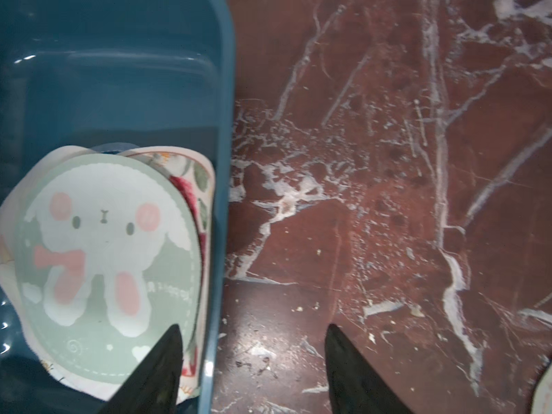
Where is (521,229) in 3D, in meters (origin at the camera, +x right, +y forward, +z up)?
(0.197, 0.211, -0.017)

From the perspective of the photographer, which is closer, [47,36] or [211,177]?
[211,177]

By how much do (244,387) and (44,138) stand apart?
11.51 inches

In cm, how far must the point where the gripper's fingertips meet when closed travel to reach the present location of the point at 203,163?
11.6

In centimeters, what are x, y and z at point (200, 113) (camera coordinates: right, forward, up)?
(-6.8, 20.2, 7.8)

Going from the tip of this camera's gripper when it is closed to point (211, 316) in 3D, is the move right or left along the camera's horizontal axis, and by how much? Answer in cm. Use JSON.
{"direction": "left", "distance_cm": 2.9}

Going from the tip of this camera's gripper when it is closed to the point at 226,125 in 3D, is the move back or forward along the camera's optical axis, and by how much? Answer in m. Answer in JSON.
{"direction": "forward", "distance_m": 0.039}

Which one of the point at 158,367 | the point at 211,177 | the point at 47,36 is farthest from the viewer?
the point at 47,36

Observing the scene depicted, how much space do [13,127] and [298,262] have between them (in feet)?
0.98

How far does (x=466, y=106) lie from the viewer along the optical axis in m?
0.21

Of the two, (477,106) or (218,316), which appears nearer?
(218,316)

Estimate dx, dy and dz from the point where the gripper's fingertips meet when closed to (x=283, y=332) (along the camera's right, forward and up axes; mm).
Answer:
(15, 118, -56)

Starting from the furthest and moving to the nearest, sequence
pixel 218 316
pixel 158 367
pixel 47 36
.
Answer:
pixel 47 36
pixel 218 316
pixel 158 367

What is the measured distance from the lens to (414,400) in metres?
0.22

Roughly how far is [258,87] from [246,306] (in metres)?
0.18

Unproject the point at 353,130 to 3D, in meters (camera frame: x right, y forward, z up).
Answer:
(0.065, 0.207, 0.062)

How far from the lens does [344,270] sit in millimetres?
212

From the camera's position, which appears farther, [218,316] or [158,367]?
[218,316]

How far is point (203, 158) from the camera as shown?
0.17 meters

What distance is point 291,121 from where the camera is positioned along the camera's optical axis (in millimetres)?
206

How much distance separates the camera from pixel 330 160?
0.682 feet

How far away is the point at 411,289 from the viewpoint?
0.699 feet

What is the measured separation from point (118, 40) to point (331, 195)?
0.732 feet

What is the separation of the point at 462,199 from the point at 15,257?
38.7cm

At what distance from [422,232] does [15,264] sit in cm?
35.5

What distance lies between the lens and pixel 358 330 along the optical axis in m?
0.21

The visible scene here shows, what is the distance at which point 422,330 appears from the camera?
215 millimetres
